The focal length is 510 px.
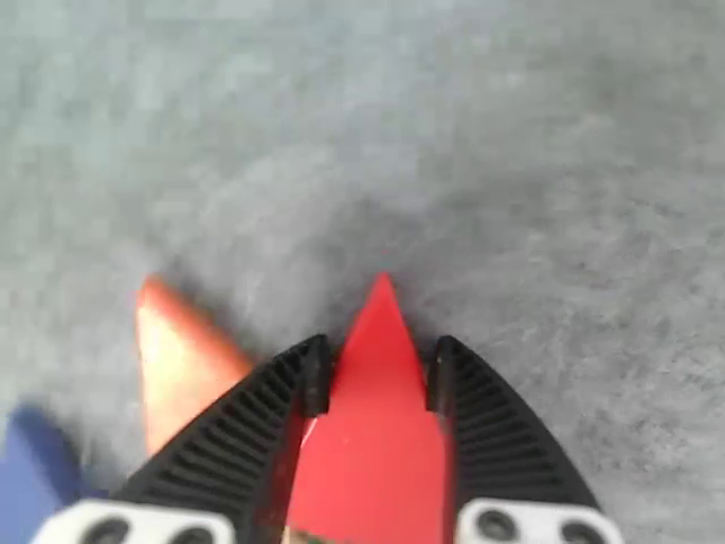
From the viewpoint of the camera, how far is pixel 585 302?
0.12 m

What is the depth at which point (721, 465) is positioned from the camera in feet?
0.40

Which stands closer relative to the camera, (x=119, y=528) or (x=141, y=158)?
(x=119, y=528)

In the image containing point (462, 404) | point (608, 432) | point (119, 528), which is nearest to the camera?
point (119, 528)

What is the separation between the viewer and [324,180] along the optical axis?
0.11 metres

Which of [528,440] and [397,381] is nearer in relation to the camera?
[528,440]

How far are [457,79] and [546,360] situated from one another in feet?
0.22

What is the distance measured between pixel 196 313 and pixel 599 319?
92 mm

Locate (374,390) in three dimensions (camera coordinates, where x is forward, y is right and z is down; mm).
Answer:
(117, 4, 28)

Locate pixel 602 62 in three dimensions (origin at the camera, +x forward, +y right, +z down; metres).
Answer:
(0.101, 0.048, -0.040)

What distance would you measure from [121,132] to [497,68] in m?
0.08

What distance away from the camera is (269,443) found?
0.09m

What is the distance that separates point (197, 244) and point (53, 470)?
0.214 feet

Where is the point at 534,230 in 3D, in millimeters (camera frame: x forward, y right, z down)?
(111, 38, -8)

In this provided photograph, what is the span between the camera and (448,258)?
11.4 cm

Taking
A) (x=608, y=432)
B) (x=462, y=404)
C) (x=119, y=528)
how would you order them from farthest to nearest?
(x=608, y=432)
(x=462, y=404)
(x=119, y=528)

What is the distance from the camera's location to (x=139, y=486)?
79mm

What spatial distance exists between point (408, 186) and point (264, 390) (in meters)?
0.05

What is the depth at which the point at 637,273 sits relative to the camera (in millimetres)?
113

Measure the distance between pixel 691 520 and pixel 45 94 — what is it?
177 millimetres

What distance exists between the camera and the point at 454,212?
0.11 meters

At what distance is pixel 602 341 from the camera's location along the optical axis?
119mm
